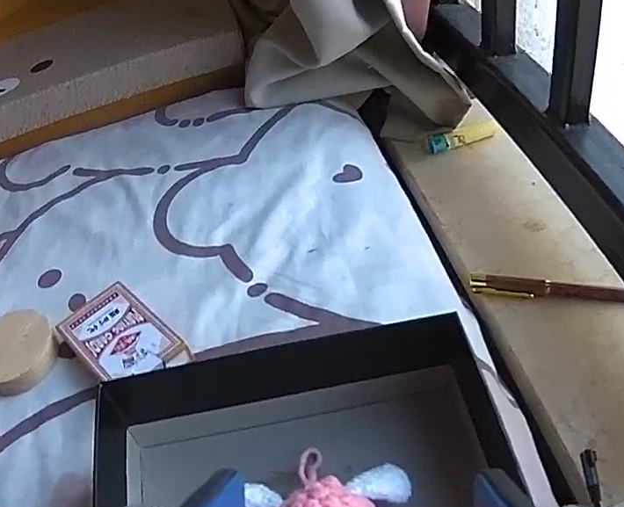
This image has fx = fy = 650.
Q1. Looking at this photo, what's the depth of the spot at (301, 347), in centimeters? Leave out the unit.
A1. 33.1

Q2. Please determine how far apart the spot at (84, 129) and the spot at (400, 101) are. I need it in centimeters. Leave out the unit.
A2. 32.8

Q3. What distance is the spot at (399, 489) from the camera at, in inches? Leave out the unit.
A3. 11.7

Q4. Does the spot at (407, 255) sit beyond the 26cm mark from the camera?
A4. Yes.

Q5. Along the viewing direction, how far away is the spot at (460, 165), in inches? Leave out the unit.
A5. 24.0

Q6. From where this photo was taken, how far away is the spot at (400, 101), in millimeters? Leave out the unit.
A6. 661

